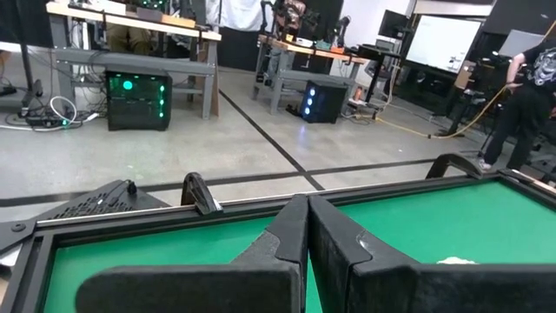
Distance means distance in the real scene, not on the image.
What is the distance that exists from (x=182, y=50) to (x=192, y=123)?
0.639 meters

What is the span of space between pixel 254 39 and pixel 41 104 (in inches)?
110.40

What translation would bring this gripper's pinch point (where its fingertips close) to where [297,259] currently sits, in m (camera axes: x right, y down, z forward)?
(-0.007, 0.002, -0.050)

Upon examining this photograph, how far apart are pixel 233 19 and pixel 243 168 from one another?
2.557 m

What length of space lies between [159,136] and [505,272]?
233.5 centimetres

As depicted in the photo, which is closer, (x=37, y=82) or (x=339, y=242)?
(x=339, y=242)

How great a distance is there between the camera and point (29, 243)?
24.5cm

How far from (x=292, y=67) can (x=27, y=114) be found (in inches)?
97.16

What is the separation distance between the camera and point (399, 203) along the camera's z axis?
1.579 ft

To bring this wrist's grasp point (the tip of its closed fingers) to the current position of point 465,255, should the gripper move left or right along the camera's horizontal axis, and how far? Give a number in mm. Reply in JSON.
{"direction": "right", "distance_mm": 245}

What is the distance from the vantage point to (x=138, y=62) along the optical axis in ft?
6.697

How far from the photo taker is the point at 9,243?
9.34 inches

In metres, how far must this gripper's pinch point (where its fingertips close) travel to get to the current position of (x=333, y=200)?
0.331

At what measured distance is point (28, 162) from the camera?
1.564 m

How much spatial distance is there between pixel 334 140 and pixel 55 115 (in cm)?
232.0

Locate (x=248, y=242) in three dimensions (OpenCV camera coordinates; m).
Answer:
(-0.037, 0.096, 0.328)

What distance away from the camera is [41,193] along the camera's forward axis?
1358 millimetres

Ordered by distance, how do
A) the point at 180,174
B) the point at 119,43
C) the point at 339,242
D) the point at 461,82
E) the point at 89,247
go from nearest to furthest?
1. the point at 339,242
2. the point at 89,247
3. the point at 180,174
4. the point at 119,43
5. the point at 461,82

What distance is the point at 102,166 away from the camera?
1658 millimetres

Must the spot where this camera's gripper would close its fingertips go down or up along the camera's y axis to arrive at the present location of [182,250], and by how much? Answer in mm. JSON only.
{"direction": "down", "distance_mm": 77}

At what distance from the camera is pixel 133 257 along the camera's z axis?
27.3 cm

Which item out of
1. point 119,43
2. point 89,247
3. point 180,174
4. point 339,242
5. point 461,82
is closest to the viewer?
point 339,242

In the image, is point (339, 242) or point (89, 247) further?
point (89, 247)

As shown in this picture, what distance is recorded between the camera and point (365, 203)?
46.3 centimetres

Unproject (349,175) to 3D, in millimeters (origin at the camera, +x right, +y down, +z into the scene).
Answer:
(541, 123, 2213)

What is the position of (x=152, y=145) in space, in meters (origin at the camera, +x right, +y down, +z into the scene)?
(-0.918, -0.099, 2.005)

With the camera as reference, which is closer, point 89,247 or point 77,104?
point 89,247
